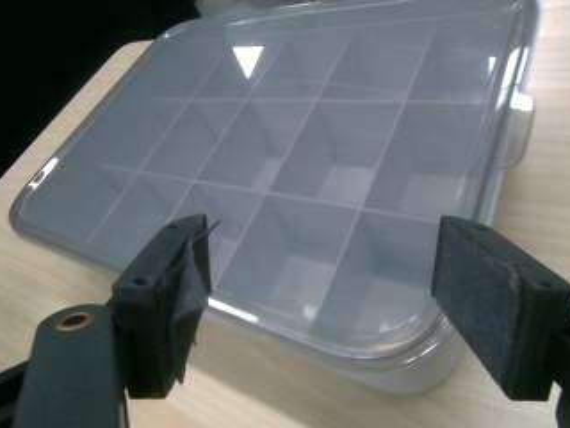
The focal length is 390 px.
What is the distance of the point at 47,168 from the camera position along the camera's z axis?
0.297 m

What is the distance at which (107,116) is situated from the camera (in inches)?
12.51

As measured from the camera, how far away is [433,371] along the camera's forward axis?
182mm

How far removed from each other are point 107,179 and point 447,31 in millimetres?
248

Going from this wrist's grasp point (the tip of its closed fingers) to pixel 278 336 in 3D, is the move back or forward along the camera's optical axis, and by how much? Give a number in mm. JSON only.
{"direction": "forward", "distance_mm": 50}

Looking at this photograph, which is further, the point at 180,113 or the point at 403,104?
the point at 180,113

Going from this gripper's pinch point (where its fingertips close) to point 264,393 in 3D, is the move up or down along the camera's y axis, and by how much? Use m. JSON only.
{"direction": "down", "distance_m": 0.100}

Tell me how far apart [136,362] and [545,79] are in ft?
1.044

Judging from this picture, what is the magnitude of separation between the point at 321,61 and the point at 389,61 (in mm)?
48

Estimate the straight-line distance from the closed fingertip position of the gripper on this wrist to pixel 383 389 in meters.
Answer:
0.130

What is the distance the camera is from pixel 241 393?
0.235 metres

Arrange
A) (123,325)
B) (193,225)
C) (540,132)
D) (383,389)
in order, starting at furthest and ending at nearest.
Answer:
1. (540,132)
2. (383,389)
3. (193,225)
4. (123,325)

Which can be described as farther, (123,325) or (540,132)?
(540,132)

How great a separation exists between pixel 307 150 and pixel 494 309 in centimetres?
16.5

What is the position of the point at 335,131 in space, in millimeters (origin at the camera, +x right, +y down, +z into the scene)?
(30, -49, 230)

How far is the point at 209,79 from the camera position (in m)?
0.308

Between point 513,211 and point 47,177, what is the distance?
0.324 metres

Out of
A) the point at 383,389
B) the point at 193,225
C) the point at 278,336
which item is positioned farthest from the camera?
the point at 383,389

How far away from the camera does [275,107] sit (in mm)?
261

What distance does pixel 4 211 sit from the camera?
18.26 inches

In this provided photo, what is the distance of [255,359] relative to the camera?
0.243 m

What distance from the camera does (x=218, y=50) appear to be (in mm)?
328

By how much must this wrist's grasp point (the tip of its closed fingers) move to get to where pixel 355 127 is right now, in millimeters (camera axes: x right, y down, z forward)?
(32, -57, 114)

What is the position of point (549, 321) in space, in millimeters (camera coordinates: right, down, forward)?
(47, 19, 68)

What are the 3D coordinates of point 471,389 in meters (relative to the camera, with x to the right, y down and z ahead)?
(0.093, 0.088, 0.192)

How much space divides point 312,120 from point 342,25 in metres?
0.093

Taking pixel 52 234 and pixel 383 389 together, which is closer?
pixel 383 389
